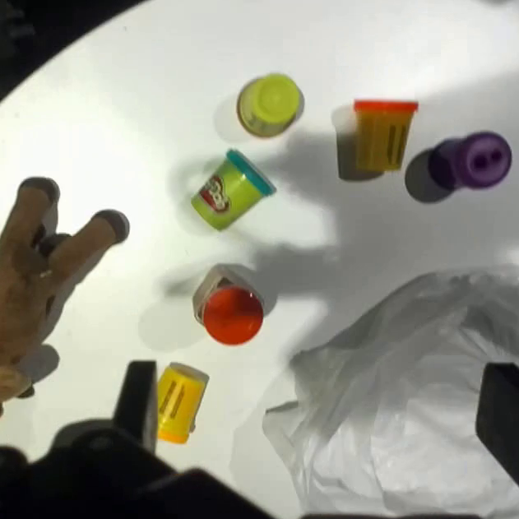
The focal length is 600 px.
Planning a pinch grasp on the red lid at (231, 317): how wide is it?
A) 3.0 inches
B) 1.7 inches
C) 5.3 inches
B
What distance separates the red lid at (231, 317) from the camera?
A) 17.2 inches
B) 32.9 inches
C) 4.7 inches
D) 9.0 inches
A
